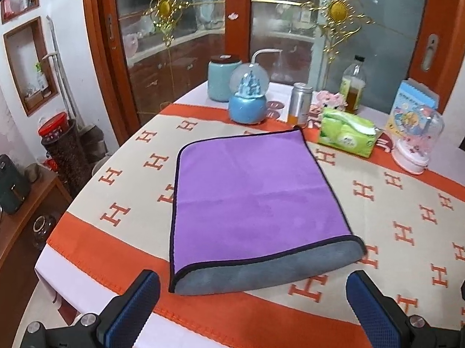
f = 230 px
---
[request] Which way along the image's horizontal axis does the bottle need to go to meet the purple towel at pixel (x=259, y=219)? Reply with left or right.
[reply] left
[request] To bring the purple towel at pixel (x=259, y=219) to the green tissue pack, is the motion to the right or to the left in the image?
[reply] right
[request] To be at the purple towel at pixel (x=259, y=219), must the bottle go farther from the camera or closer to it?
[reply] closer
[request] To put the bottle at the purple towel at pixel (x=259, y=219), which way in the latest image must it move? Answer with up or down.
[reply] down
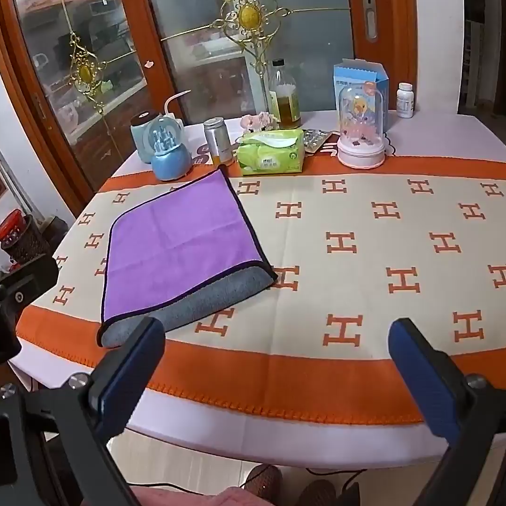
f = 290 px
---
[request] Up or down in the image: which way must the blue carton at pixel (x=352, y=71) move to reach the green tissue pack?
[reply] down
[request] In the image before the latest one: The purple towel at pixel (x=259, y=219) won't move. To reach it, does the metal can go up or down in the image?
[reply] down
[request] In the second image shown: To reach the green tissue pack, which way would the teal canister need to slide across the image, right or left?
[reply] right
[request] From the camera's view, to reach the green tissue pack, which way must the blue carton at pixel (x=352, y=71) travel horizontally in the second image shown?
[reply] left
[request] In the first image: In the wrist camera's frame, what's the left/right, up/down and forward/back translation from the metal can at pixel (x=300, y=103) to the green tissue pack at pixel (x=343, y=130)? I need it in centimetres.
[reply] 9.0 centimetres to the right, then 7.8 centimetres down, then 3.7 centimetres back
